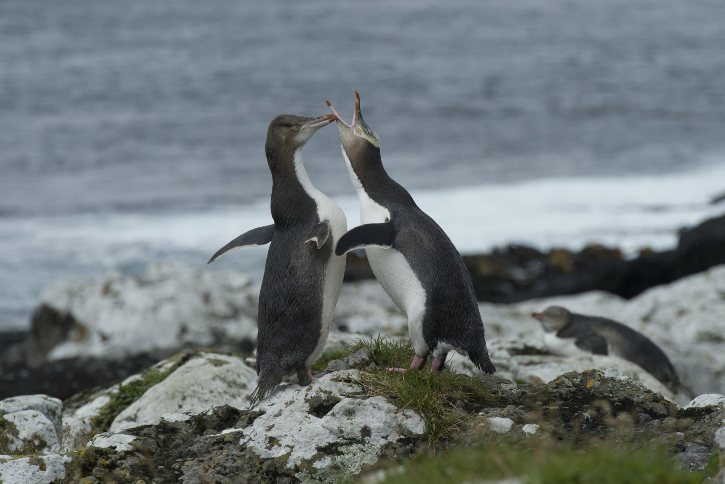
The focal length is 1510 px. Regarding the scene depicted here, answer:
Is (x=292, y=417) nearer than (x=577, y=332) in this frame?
Yes

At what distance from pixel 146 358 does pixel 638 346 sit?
7.43 metres

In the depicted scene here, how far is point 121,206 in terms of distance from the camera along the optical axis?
157ft

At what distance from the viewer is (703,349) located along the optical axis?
1922 cm

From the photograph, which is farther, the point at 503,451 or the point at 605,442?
the point at 605,442

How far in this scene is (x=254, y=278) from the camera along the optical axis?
36.5m

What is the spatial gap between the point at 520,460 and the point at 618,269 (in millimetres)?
25913

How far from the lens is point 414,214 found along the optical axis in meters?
11.8

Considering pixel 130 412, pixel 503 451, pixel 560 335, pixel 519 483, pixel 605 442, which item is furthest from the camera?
pixel 560 335

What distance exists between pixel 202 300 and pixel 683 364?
7.41 m

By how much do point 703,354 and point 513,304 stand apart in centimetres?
1056

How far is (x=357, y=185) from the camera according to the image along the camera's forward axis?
490 inches

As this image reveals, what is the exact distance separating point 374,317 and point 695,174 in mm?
37231

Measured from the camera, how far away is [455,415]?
30.3ft

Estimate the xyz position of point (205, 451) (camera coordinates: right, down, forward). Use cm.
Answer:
(-94, 126, 905)

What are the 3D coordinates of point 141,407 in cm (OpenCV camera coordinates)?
(-194, 145, 1323)

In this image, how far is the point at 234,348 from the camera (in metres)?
21.7

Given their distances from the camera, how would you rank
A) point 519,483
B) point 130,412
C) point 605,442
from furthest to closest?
point 130,412 → point 605,442 → point 519,483

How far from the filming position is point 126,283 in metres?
24.1

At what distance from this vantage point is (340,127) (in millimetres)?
12773

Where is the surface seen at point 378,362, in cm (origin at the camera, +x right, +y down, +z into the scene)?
(12, 90, 1126)

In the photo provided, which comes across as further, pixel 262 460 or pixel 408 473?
pixel 262 460

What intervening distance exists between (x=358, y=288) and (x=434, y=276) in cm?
1495
